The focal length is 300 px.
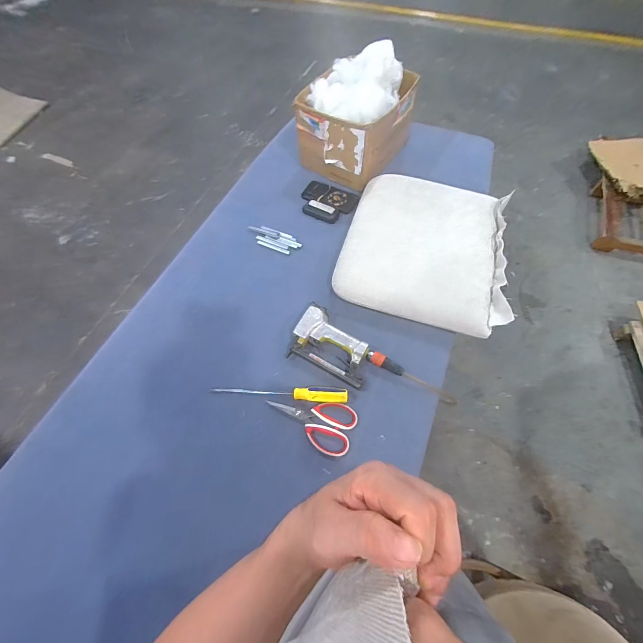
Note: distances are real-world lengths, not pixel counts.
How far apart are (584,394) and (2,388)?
2748mm

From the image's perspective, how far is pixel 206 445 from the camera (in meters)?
0.604

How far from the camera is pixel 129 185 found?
2.030 metres

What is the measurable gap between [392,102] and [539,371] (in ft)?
4.268

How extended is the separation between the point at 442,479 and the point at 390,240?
0.994m

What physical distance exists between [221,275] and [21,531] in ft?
2.056

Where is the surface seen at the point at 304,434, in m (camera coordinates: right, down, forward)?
(-0.034, 0.230, 0.610)

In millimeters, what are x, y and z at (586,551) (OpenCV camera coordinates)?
(938, 814, 1062)

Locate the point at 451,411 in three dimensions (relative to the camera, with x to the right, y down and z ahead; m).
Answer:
(0.556, 0.385, 1.285)

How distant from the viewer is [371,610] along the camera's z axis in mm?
181

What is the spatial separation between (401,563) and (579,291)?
1953 millimetres

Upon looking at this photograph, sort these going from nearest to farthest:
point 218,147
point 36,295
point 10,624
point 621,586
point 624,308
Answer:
1. point 10,624
2. point 621,586
3. point 624,308
4. point 36,295
5. point 218,147

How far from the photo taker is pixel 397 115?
0.816 m

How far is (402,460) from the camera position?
0.584 m

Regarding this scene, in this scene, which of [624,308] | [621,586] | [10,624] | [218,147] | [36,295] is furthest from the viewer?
[218,147]

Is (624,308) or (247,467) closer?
(247,467)

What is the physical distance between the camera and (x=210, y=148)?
87.00 inches

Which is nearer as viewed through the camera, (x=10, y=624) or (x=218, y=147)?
(x=10, y=624)

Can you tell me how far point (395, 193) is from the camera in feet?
2.669

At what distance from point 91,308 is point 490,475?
78.53 inches

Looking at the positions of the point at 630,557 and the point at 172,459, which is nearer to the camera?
the point at 172,459

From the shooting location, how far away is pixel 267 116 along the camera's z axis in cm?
242.5

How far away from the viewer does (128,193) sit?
2.017 m
